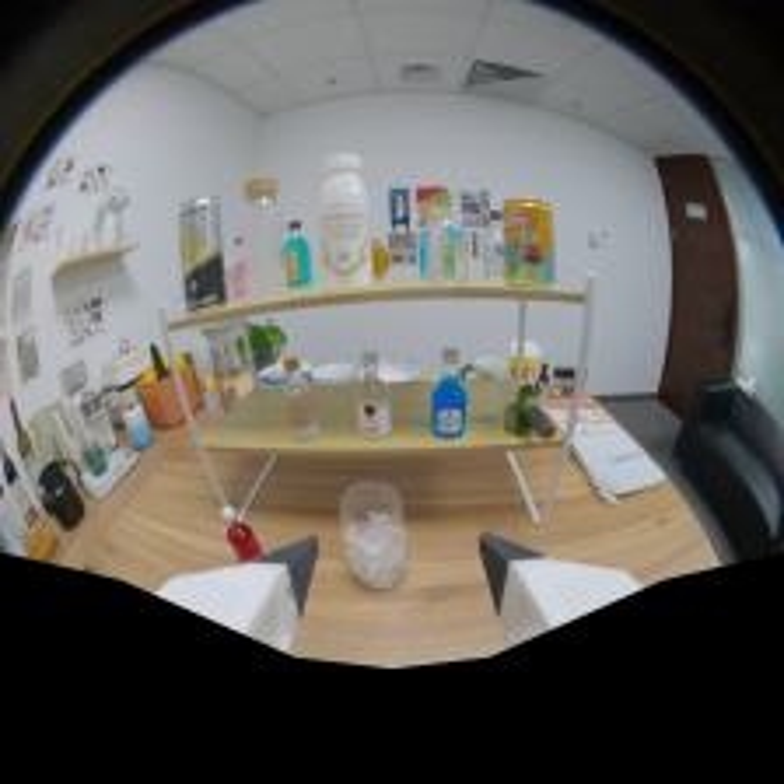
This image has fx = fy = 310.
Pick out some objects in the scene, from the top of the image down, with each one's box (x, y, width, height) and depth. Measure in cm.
white bottle: [322, 154, 49, 133], 24.5 cm
white bottle: [242, 175, 45, 126], 25.9 cm
black beverage can: [178, 196, 50, 116], 28.1 cm
yellow beverage can: [504, 200, 49, 84], 24.1 cm
small teal bottle: [284, 220, 28, 70], 37.7 cm
two-tier wooden shelf rack: [158, 273, 437, 252], 40.9 cm
small teal bottle: [430, 350, 39, 88], 32.6 cm
clear glass liquor bottle: [357, 350, 35, 91], 33.1 cm
clear glass liquor bottle: [284, 357, 38, 84], 33.9 cm
clear glass cup: [340, 483, 66, 105], 33.7 cm
small red bottle: [228, 514, 34, 50], 32.4 cm

